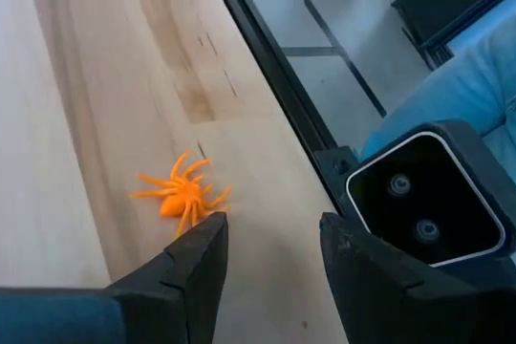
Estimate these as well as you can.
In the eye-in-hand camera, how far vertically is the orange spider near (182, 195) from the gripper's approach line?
11 mm up
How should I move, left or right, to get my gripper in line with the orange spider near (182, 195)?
Left
